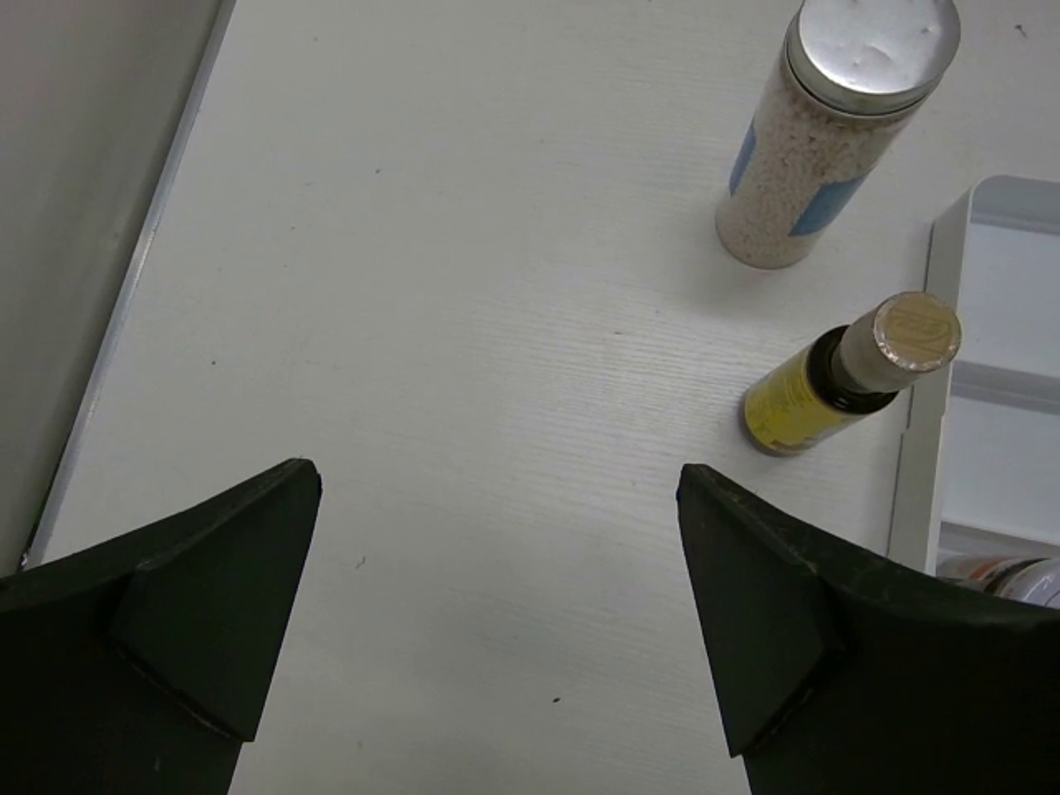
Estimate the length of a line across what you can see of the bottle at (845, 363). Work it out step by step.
Real size ≈ 3.5 cm
Opposite edges: (828, 331), (872, 413)
Apparent size = √((872 − 828)² + (413 − 331)²) = 93 px
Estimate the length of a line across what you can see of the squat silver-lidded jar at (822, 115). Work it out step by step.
Real size ≈ 5.4 cm
Opposite edges: (769, 81), (882, 153)
Apparent size = √((882 − 769)² + (153 − 81)²) = 134 px
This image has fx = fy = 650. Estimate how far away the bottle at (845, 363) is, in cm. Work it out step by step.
Distance = focal length × real size / apparent size = 650 × 3.5 / 93 = 24.5 cm
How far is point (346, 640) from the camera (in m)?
0.351
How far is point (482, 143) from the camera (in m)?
0.405
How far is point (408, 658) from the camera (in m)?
0.346
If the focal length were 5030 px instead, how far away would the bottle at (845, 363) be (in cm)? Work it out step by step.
Distance = focal length × real size / apparent size = 5030 × 3.5 / 93 = 189.3 cm
